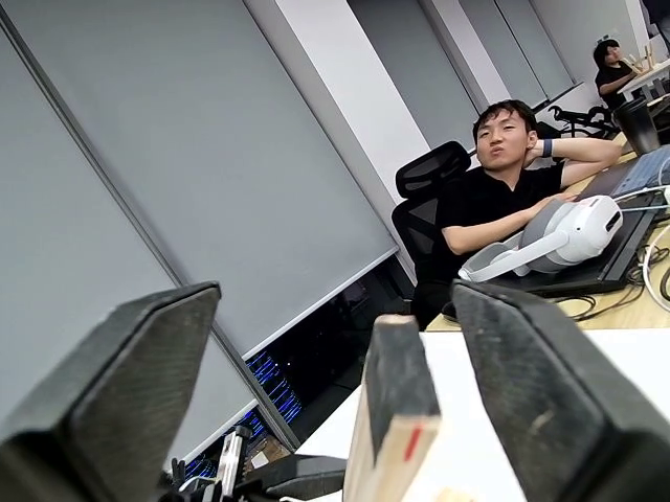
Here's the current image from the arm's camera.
Seen from the camera, the spot at (x=499, y=346) lies at a depth of 0.07 m.
Seen from the camera, the spot at (x=520, y=368) lies at a depth of 0.07 m.
Seen from the camera, the spot at (x=601, y=243) lies at a depth of 0.51 m.
Seen from the camera, the spot at (x=353, y=200) lies at a depth of 1.76 m.
Seen from the camera, the spot at (x=384, y=256) lies at a depth of 1.81 m.
Seen from the camera, the spot at (x=362, y=482) lies at a depth of 0.08 m.
